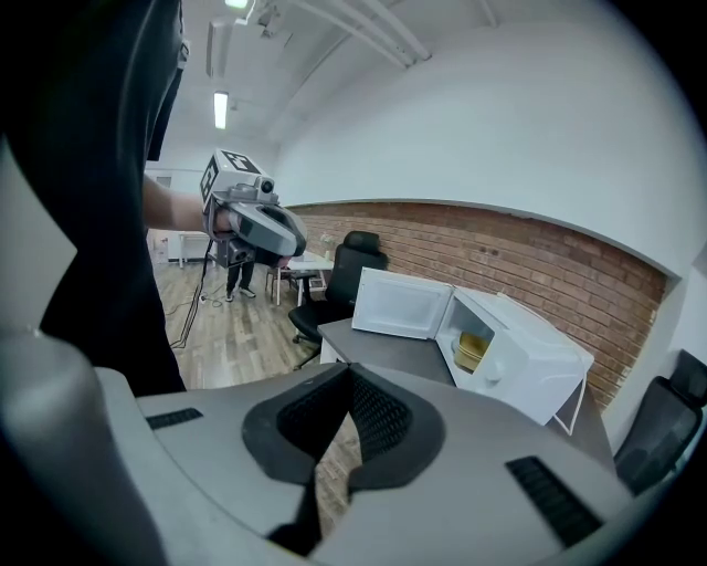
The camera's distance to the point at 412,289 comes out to 60.0 centimeters.
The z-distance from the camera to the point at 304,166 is 221.0 centimeters.
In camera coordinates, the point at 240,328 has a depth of 152.8 centimeters.
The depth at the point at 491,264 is 78.5 centimeters.
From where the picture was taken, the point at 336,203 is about 186.6 centimeters away.
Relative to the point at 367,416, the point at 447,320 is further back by 52.9 centimeters.
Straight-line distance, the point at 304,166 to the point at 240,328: 240.6 centimeters.
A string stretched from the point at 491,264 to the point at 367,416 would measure 105.7 centimeters.
